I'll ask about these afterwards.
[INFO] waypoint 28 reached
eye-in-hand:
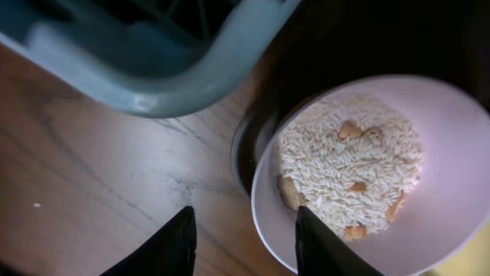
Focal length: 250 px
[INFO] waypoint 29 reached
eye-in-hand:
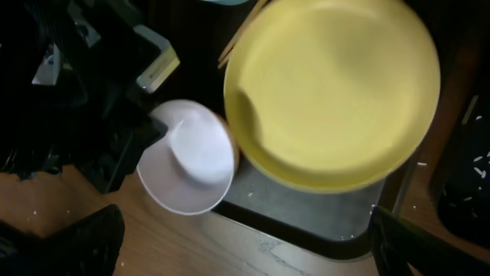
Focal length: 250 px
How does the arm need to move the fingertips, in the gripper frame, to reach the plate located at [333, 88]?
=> 0.086 m to the right, 0.014 m up and 0.165 m forward in the gripper frame.
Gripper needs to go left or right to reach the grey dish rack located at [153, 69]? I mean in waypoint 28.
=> My answer: left.
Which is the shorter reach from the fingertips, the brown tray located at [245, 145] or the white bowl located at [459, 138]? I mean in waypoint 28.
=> The brown tray is nearest.
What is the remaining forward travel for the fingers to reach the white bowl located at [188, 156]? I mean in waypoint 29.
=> Roughly 0.196 m ahead of the tips.
